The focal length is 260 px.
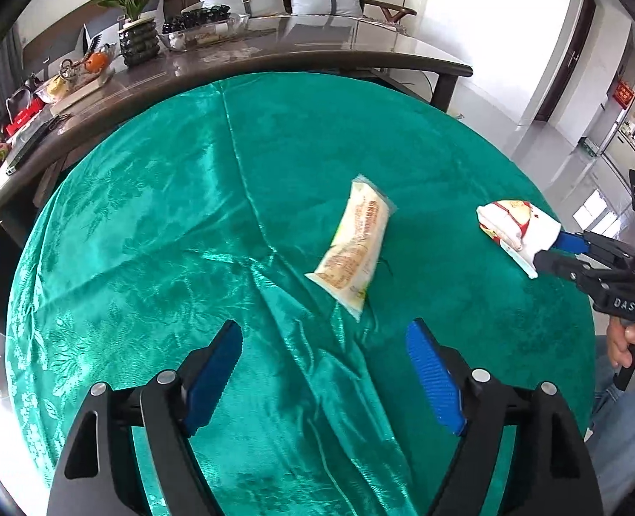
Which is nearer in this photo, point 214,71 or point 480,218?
point 480,218

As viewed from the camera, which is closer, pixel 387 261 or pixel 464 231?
pixel 387 261

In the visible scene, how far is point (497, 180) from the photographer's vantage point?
0.25 metres

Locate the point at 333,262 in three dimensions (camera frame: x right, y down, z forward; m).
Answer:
(0.009, 0.003, 0.147)

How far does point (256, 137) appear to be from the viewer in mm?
248

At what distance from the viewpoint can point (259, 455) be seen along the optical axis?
0.11 meters

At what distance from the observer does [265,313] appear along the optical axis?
152 mm

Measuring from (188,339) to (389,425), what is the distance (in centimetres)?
12.7

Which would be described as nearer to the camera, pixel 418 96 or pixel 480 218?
pixel 480 218

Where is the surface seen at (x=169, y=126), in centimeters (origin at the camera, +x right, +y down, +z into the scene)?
(-19.0, -16.8, 26.4)

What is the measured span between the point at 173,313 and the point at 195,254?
45 millimetres

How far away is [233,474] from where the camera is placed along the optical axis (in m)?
0.10

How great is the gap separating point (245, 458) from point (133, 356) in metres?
0.09

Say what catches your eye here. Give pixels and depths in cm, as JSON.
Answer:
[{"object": "yellow wrapper", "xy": [354, 247], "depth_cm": 15.2}, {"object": "green tablecloth", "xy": [155, 196], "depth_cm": 20.0}, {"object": "long dark table", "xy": [283, 47], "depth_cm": 38.8}]

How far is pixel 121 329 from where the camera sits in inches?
5.39

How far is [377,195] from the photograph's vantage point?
17.4 centimetres

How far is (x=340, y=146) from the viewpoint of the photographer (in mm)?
249

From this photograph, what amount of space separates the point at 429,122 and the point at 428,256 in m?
0.23
